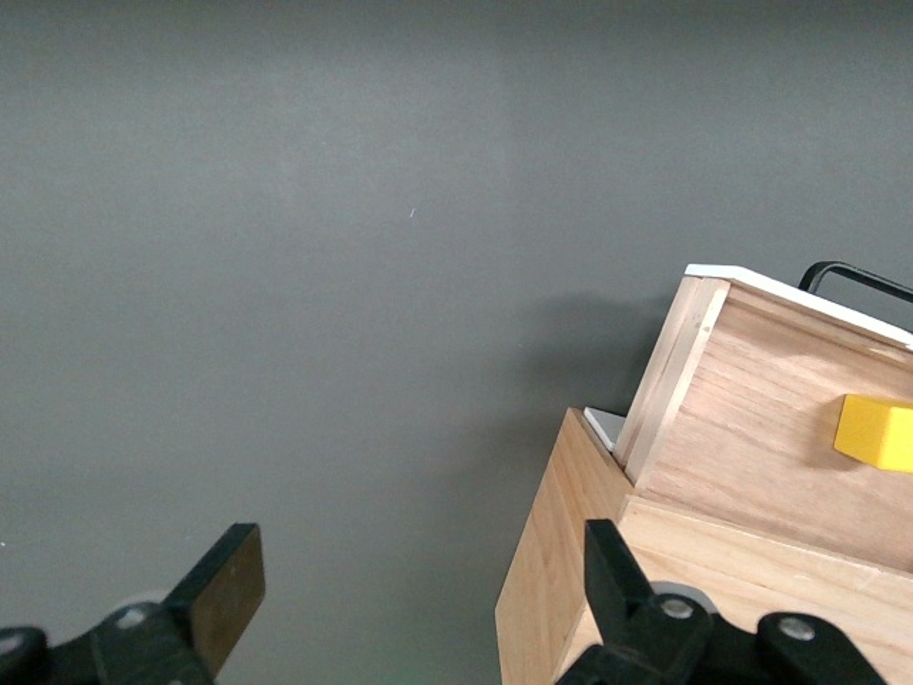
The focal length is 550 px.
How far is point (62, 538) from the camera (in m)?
0.608
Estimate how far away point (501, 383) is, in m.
0.572
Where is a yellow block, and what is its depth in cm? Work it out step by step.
Pixel: (876, 427)
Opposite edges: (872, 464), (881, 399)
Size in pixels = √((881 − 872)² + (464 − 399)²) = 66 px
Physical size ≈ 5.0 cm
Distance from the camera = focal length × physical size / size in pixels = 550 × 5.0 / 66 = 41.7 cm
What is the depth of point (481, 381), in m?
0.572
